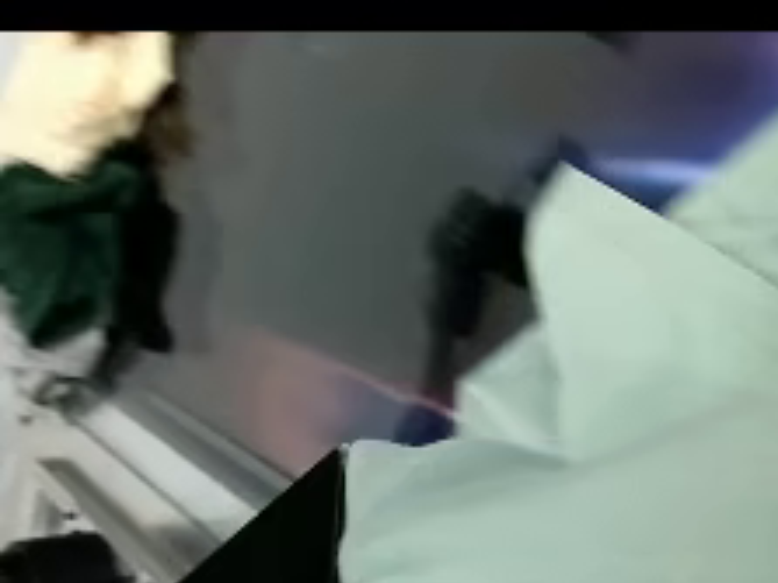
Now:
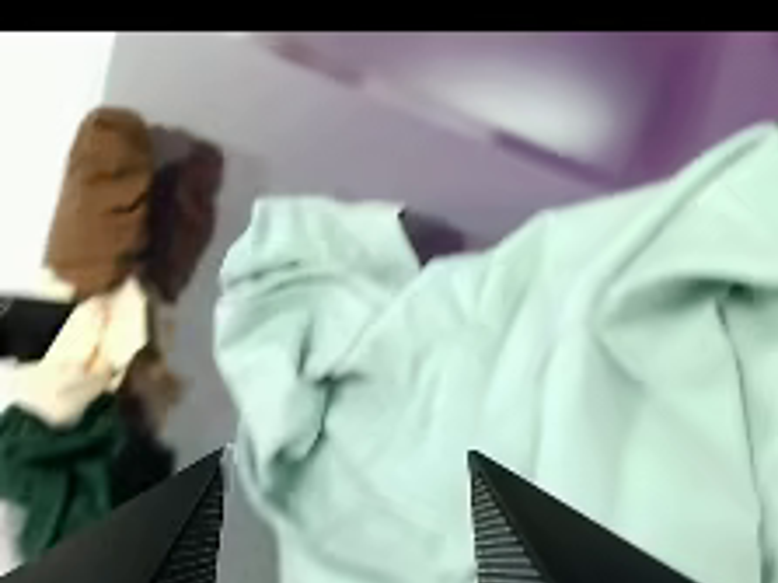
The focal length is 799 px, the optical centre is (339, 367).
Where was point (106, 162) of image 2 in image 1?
out of view
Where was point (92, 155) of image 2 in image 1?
out of view
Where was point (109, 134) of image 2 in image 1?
out of view
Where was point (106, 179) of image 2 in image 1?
out of view
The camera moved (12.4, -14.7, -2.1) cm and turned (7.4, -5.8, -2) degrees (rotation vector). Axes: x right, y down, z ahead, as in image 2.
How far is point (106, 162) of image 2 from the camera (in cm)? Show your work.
In image 1: out of view, so can't triangulate
Depth by eye ≈ 81.4 cm
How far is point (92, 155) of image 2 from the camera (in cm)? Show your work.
In image 1: out of view, so can't triangulate
Depth by eye ≈ 81.9 cm
